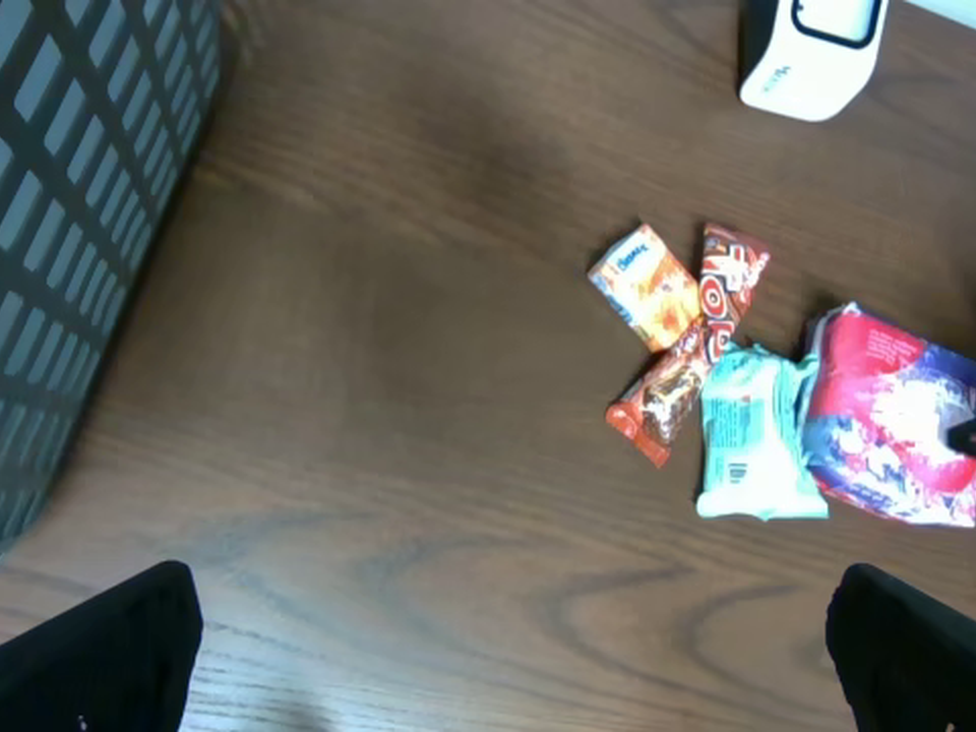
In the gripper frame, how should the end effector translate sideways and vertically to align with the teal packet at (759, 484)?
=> Right 6 inches / down 7 inches
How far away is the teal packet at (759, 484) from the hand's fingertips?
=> Approx. 15 inches
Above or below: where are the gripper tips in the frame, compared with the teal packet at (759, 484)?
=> Below
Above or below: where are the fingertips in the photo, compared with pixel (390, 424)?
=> Below
